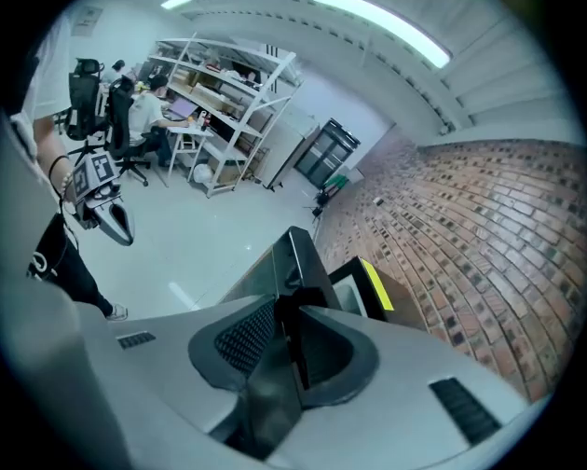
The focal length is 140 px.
direct distance the spot at pixel column 373, row 291–the spot at pixel column 316, row 198 (m)	5.04
the spot at pixel column 275, row 138 to the spot at pixel column 182, row 216 straight line (m)	2.33
the spot at pixel column 307, row 103 z distance from camera (m)	3.58
more remote of the spot at pixel column 341, row 142 and the spot at pixel column 359, row 293	spot at pixel column 341, row 142
range delta the spot at pixel column 275, row 138 minus the spot at pixel column 182, row 216 (m)	1.20
